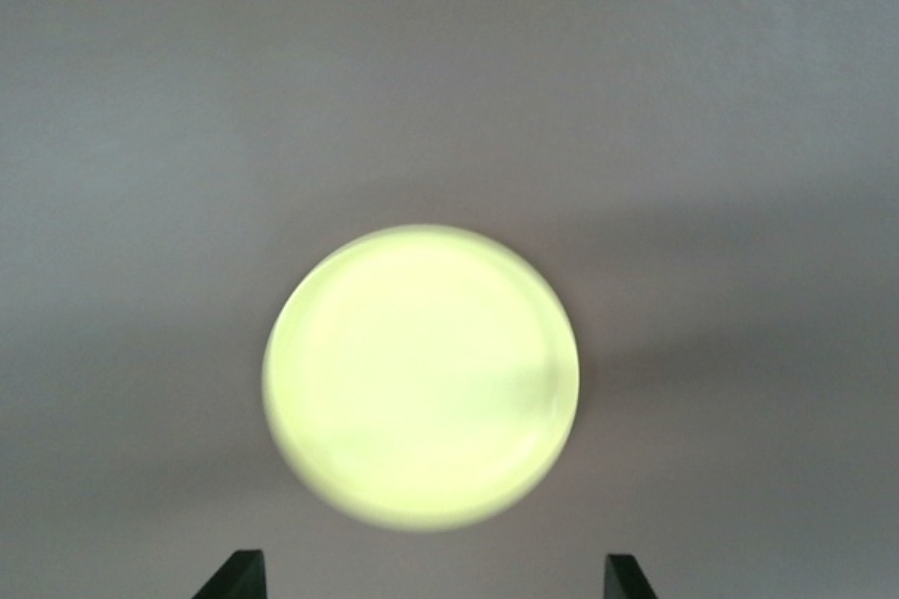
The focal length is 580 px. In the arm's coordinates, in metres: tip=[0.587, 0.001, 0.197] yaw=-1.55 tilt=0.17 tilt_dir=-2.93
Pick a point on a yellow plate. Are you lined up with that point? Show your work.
Yellow plate: at (421, 360)
Where the gripper would land: (447, 367)
Offset right in the image ≈ -0.015 m
Offset up in the image ≈ 0.004 m
Image right, in the arm's axes = (cos(yaw), sin(yaw)) = (cos(-1.55), sin(-1.55)) = (0.021, -1.000)
Image up, in the arm's axes = (-sin(yaw), cos(yaw)) = (1.000, 0.021)
Move = offset right · image right + offset up · image up = -0.015 · (0.021, -1.000) + 0.004 · (1.000, 0.021) = (0.004, 0.015) m
Target = tip + move = (0.587, 0.001) + (0.004, 0.015) = (0.591, 0.016) m
Length of the move = √(0.004² + 0.015²) = 0.016 m
Lined up (within 0.02 m)? 0.016 < 0.02, so yes
